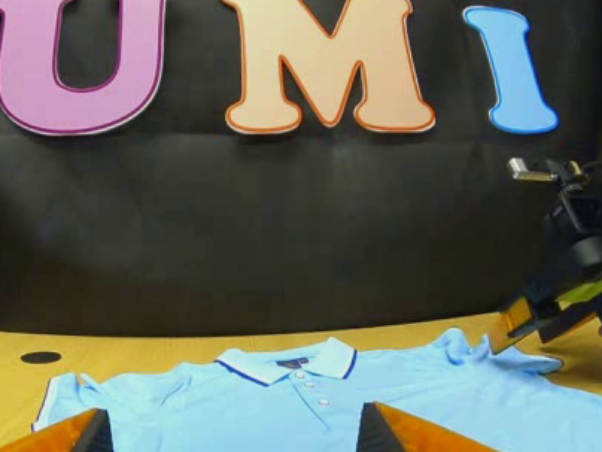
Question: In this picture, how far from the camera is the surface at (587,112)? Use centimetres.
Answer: 78.9 cm.

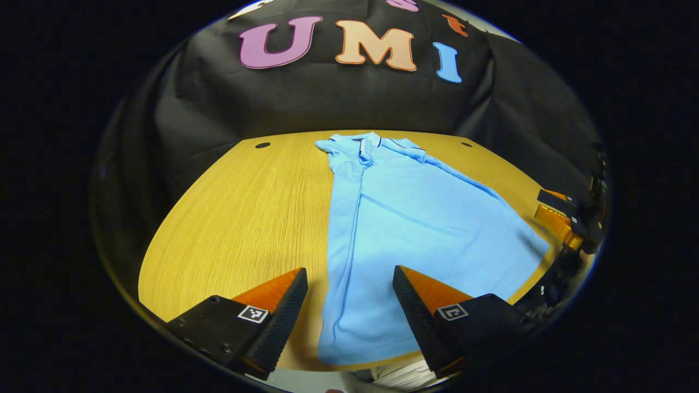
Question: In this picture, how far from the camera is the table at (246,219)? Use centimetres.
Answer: 24.2 cm.

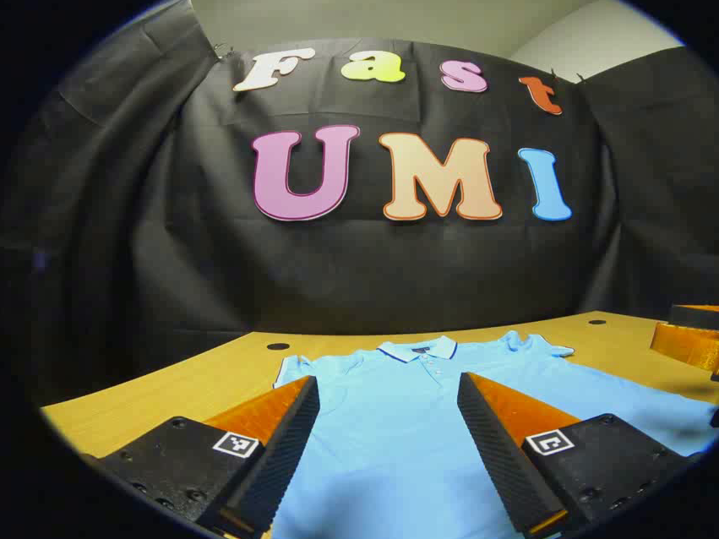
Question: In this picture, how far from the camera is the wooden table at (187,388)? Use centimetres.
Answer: 30.6 cm.

